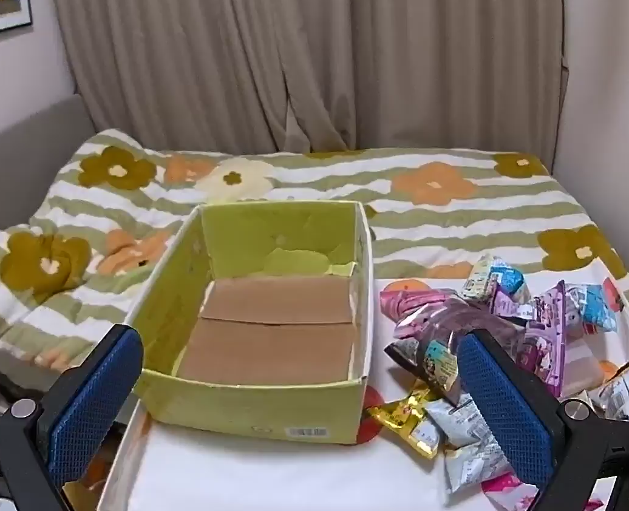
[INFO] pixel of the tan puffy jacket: not found
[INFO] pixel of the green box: (266, 332)
